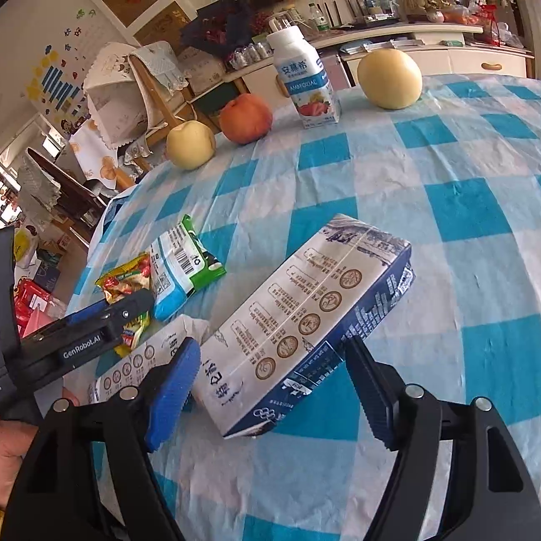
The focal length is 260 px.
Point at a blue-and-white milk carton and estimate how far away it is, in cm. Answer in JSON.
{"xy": [307, 316], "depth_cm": 12.0}
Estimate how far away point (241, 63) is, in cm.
97.0
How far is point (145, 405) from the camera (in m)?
0.067
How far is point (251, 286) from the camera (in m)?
0.186
